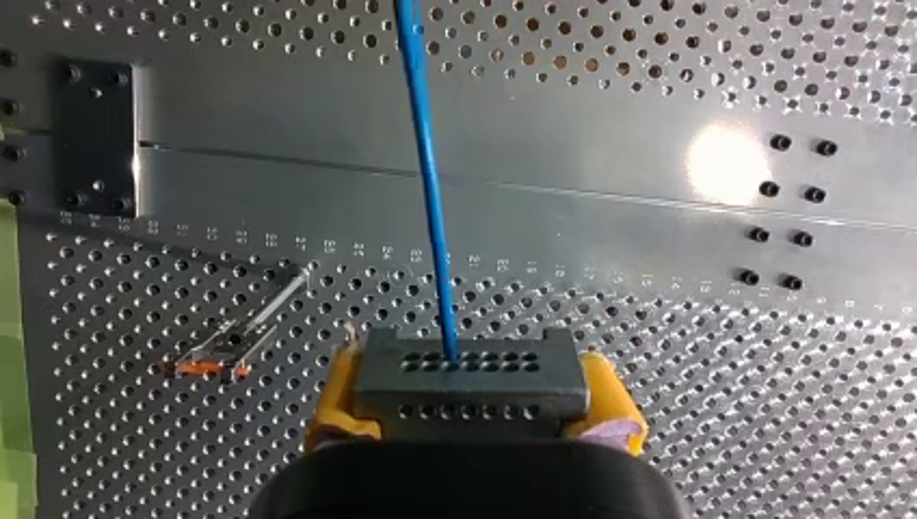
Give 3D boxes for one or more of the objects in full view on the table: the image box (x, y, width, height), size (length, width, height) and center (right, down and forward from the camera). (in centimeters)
- metal tool with orange tip: [164, 268, 145, 115]; [7.4, 2.6, 16.2]; [-11.4, 3.3, 37.5] cm

